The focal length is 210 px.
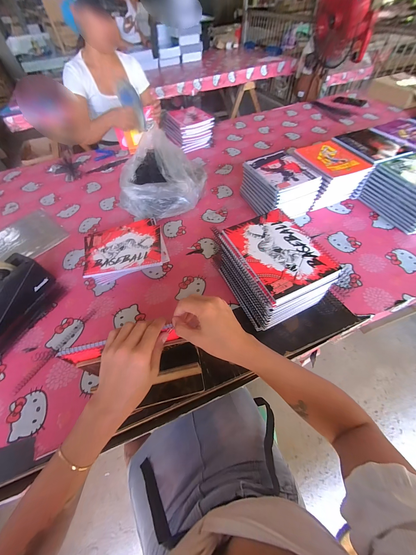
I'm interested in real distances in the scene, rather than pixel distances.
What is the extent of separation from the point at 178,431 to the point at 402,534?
1.672 feet

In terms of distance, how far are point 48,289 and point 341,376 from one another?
5.093 feet

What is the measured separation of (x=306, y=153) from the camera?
720 millimetres

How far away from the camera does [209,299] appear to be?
31.7 cm

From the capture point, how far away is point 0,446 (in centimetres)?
40.4

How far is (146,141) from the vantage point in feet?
2.371

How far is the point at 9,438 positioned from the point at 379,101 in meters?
2.094

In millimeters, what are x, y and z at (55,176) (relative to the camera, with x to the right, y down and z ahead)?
(-705, -467, 973)

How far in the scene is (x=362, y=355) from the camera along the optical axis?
1310mm

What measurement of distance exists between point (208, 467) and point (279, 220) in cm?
57.8

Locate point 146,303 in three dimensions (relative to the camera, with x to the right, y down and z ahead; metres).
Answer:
(-0.164, 0.068, 0.559)

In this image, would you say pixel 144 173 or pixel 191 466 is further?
pixel 144 173

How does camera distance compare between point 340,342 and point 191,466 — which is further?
point 340,342

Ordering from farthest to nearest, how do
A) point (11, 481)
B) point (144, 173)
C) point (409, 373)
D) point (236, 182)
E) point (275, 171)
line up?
point (409, 373) > point (236, 182) > point (144, 173) > point (275, 171) > point (11, 481)

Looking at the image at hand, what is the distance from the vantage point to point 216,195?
81.2 cm

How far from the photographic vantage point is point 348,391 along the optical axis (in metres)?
1.259

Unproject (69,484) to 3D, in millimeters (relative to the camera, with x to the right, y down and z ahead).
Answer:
(-173, 257, 263)

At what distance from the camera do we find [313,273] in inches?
15.30

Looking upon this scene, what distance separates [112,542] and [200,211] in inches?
58.69

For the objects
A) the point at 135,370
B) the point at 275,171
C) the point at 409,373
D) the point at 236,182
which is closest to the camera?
the point at 135,370

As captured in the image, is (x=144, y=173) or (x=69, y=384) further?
(x=144, y=173)

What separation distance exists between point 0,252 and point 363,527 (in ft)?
3.428

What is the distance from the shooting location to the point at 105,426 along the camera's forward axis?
0.272 metres
